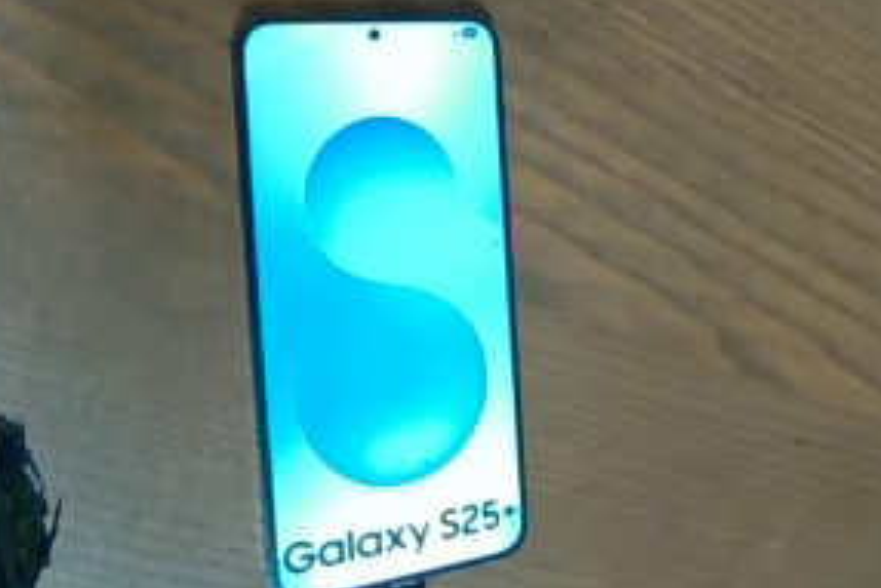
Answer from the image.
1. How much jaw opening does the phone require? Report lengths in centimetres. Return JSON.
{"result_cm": 7.3}
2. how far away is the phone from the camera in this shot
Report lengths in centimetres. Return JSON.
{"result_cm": 27.3}
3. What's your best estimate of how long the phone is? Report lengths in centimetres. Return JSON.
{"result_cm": 15.7}
